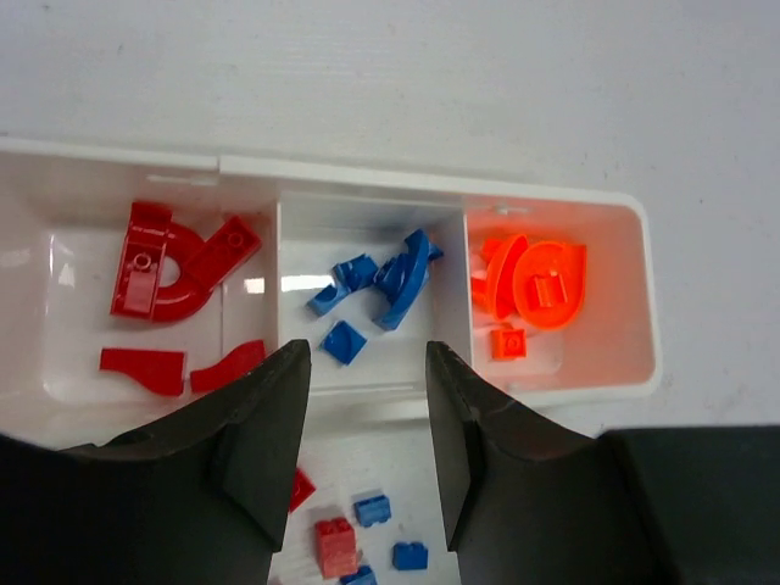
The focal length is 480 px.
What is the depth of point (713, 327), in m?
0.324
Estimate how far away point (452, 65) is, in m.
0.283
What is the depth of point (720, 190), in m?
0.343
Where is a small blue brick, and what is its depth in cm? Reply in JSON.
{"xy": [372, 511], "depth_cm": 22.9}
